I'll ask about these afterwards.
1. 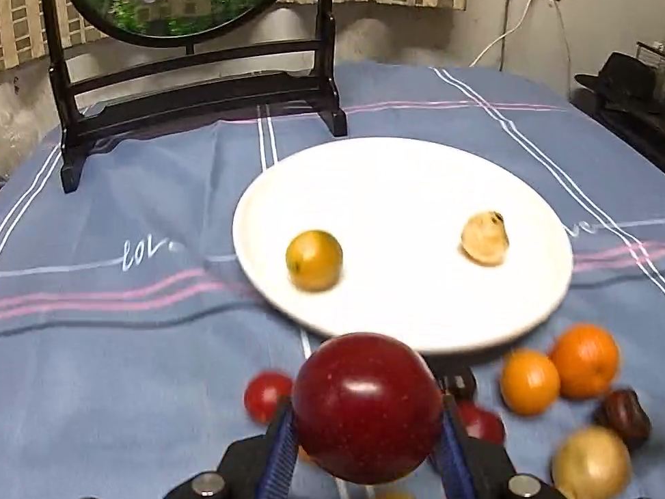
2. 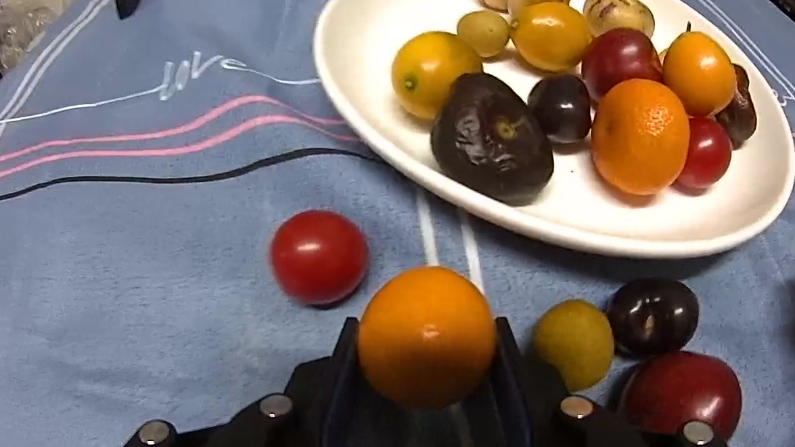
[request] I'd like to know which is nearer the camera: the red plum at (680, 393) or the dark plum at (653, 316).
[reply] the red plum
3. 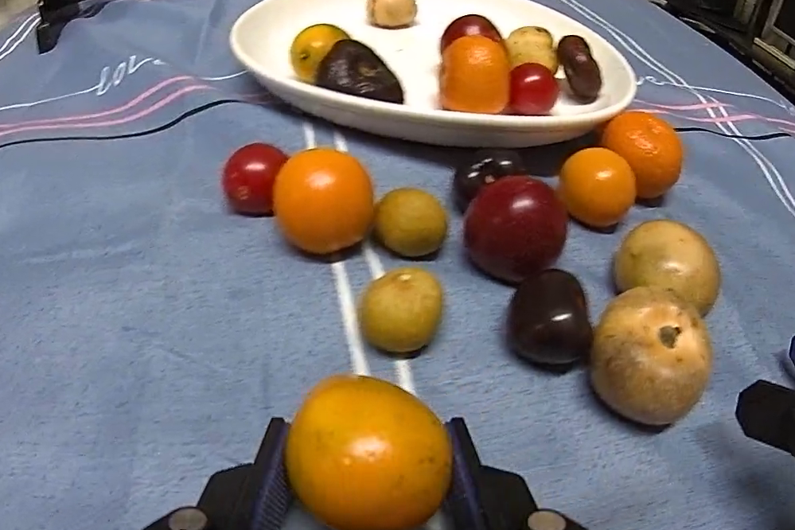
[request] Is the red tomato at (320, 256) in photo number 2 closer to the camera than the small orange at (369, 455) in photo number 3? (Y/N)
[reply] N
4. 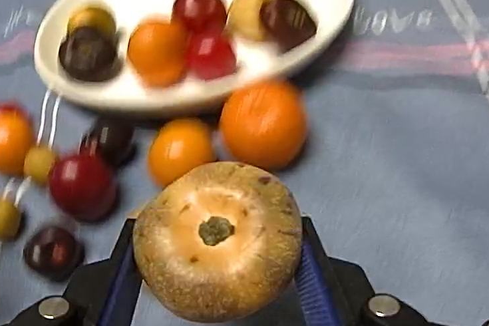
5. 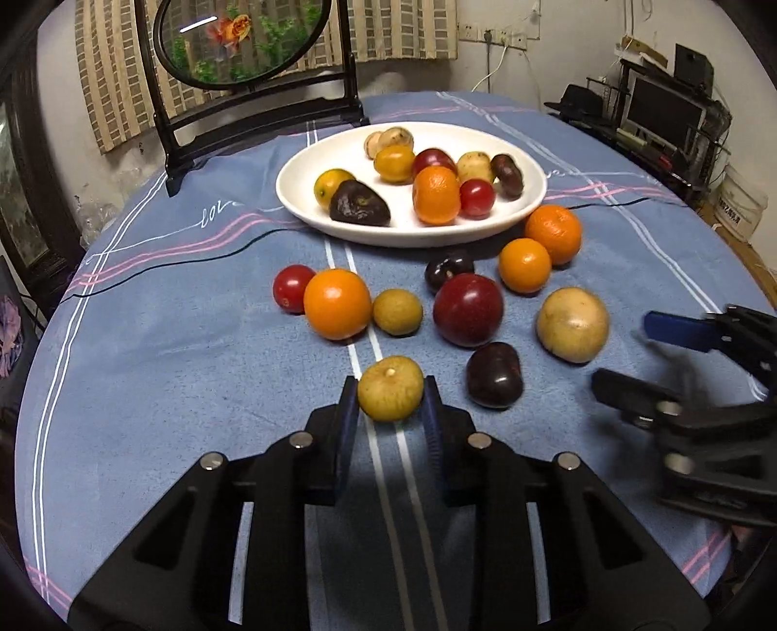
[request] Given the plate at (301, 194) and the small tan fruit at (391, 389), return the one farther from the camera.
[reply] the plate
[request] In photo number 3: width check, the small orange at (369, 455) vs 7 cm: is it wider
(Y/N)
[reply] N
